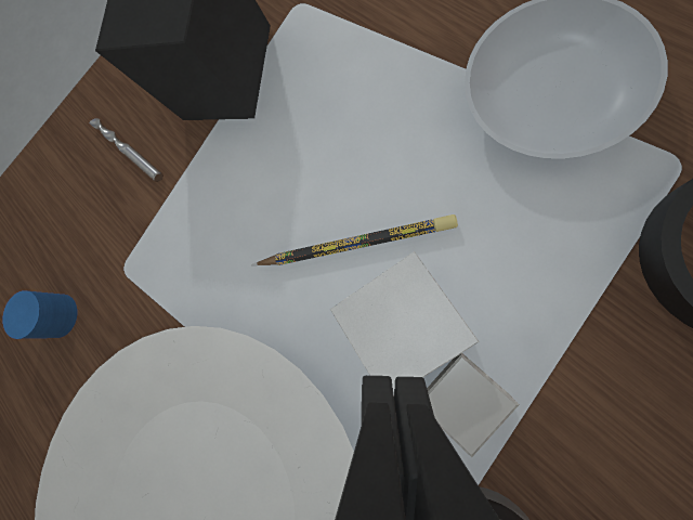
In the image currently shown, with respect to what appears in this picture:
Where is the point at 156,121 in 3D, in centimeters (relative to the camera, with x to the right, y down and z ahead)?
(-16.2, -11.8, 32.5)

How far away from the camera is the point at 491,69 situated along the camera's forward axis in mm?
247

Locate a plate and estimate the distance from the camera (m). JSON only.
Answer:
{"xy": [196, 437], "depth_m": 0.260}

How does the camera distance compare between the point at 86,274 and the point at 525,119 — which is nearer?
the point at 525,119

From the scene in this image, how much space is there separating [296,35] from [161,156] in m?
0.147

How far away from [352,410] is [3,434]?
0.293 metres

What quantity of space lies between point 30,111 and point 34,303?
1.964m

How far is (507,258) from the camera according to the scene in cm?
23.3

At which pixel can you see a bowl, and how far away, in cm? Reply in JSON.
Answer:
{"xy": [565, 76], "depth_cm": 23.9}

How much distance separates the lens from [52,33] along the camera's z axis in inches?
69.02

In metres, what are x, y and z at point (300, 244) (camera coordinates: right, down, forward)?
(-0.033, -0.011, 0.270)

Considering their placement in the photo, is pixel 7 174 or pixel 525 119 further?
pixel 7 174

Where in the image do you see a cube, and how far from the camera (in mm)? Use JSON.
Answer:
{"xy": [469, 403], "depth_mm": 192}

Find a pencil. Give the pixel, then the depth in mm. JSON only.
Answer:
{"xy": [362, 241], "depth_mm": 250}

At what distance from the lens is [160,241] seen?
0.987 ft

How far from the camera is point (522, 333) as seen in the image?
223 mm

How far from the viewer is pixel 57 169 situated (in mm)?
345

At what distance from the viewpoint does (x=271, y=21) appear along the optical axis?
312 millimetres

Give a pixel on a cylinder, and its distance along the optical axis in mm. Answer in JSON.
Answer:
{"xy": [39, 315], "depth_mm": 282}

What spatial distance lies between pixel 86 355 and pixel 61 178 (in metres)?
0.162

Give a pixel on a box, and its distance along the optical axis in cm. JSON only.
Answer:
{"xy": [190, 53], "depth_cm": 22.8}

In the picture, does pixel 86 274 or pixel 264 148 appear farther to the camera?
pixel 86 274

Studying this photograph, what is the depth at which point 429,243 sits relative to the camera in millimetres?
246
